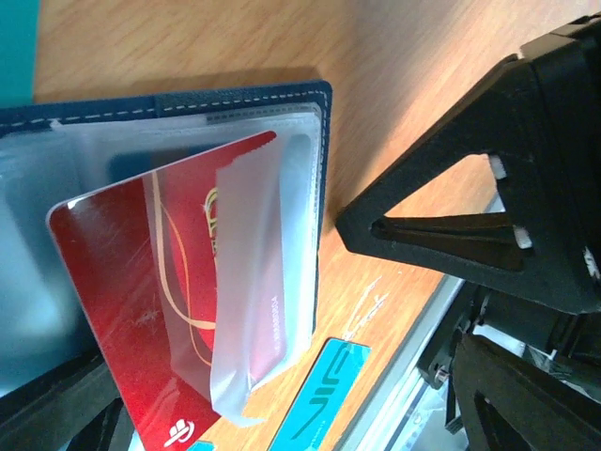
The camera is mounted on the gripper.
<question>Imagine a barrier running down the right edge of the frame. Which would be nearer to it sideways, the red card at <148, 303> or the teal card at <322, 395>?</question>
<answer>the teal card</answer>
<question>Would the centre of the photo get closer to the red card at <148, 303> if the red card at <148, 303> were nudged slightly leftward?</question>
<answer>no</answer>
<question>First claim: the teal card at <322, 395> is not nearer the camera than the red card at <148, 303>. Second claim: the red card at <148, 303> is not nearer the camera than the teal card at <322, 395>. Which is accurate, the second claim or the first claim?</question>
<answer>the first claim</answer>
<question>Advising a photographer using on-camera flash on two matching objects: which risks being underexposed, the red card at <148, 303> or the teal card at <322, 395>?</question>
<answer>the teal card</answer>
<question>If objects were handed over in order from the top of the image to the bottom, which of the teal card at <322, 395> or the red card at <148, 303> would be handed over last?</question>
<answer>the teal card</answer>
